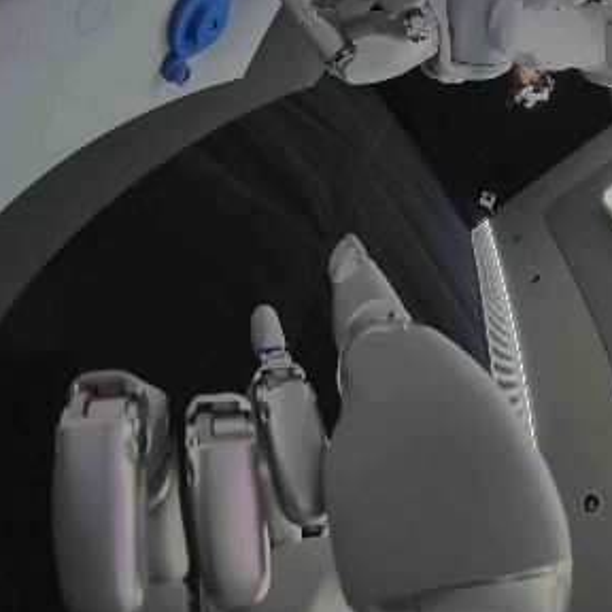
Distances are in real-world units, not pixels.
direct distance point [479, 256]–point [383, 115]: 139 centimeters
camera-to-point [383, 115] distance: 206 centimeters
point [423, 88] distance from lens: 210 centimeters
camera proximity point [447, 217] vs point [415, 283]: Point [415, 283]
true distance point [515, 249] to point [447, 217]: 65 centimeters
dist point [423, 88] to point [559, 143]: 138 centimeters
